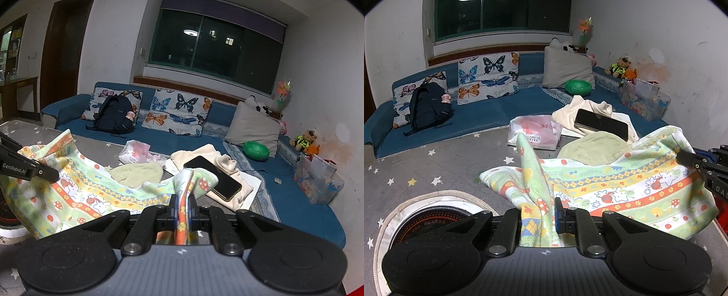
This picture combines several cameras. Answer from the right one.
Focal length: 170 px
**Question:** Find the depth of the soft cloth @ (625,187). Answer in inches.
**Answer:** 8.0in, roughly.

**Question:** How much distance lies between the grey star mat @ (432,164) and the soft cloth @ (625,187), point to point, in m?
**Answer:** About 0.408m, straight-line.

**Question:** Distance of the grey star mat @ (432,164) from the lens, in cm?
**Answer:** Roughly 34.3cm from the viewpoint.

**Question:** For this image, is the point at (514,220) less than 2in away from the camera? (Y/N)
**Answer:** N

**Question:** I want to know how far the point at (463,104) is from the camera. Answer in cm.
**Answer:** Its depth is about 131.4cm.

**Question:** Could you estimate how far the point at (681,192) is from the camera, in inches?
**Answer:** 6.8in or so.

